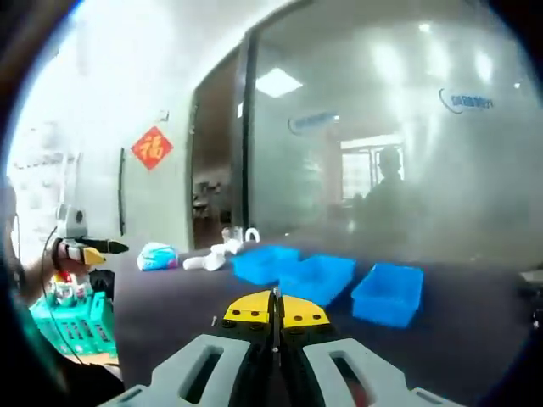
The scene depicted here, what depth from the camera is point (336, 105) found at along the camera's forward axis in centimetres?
58.6

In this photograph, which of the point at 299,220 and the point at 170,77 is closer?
the point at 299,220

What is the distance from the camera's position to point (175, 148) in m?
1.45

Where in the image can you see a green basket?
(68, 335)

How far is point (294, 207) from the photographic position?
76.9cm

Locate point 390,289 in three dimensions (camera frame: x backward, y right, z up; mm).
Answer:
(-318, 242, -178)

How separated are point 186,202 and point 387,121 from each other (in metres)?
1.71

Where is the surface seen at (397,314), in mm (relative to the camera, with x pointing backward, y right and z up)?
(-203, 181, -164)

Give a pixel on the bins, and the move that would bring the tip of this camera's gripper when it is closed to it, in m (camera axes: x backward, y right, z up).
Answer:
[318, 276], offset (-0.315, 0.086, -0.121)

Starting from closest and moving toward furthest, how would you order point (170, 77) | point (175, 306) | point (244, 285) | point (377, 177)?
1. point (175, 306)
2. point (244, 285)
3. point (377, 177)
4. point (170, 77)

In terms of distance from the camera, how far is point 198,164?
1.51m

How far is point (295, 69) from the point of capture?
2.225 feet

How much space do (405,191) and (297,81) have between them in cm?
66.0

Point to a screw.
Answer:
(277, 292)

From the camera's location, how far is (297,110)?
2.317 feet

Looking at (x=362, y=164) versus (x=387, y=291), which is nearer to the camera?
(x=387, y=291)

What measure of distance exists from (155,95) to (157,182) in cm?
92.6

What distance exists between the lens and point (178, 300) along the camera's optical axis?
30.8cm

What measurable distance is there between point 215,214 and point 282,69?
45.79 inches

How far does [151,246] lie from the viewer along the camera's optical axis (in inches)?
18.57
